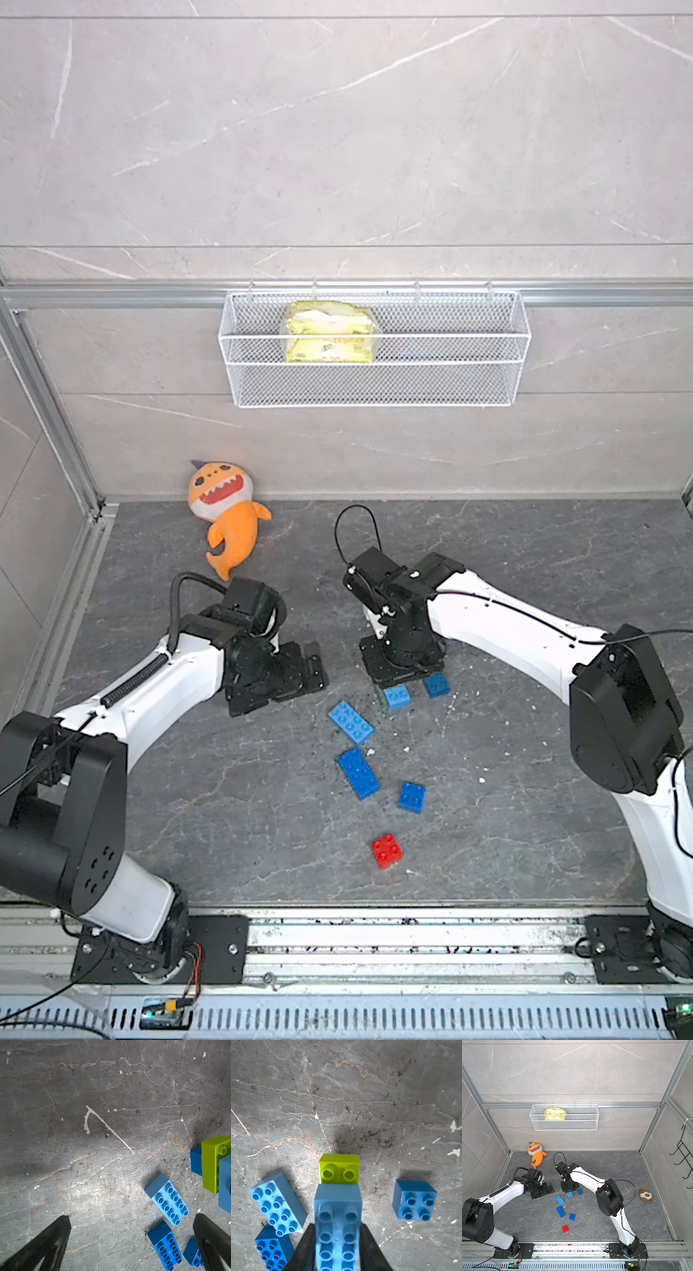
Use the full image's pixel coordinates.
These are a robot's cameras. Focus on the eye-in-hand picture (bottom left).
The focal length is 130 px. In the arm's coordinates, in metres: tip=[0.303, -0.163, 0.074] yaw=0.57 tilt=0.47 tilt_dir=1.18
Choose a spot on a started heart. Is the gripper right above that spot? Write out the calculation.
Started heart: at (207, 1168)
Where the gripper would land: (111, 1186)
Offset right in the picture ≈ 0.118 m
Offset up in the picture ≈ 0.015 m
Picture right, in the arm's axes = (cos(yaw), sin(yaw)) = (cos(0.57), sin(0.57)) = (0.842, 0.540)
Picture up, in the arm's axes = (-sin(yaw), cos(yaw)) = (-0.540, 0.842)
Move = offset right × picture right + offset up × picture up = 0.118 × (0.842, 0.540) + 0.015 × (-0.540, 0.842) = (0.091, 0.076) m
Goal = tip + move = (0.303, -0.163) + (0.091, 0.076) = (0.394, -0.087) m
Length of the move = √(0.091² + 0.076²) = 0.119 m
Lined up (within 0.02 m)? 0.119 ≥ 0.02, so no
